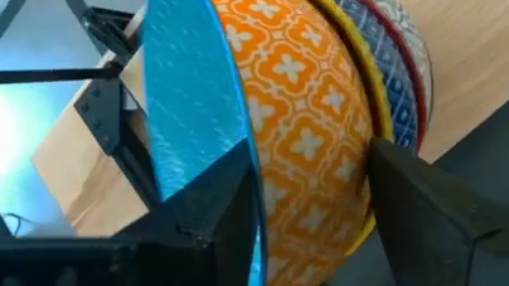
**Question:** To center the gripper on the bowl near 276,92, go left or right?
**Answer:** left

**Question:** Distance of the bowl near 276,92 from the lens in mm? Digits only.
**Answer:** 88

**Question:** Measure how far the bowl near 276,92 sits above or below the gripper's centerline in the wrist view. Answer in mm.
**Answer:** up 23

